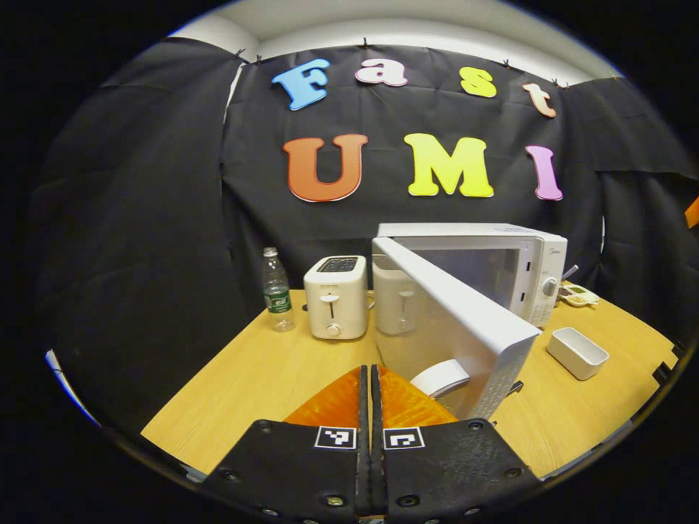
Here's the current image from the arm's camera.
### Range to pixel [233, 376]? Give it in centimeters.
~33 cm

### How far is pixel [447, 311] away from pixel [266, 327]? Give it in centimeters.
~49 cm

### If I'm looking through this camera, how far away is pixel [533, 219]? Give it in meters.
~0.74 m

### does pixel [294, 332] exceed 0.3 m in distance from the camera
yes

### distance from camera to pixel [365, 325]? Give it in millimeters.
~474 mm

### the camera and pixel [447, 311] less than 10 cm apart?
no

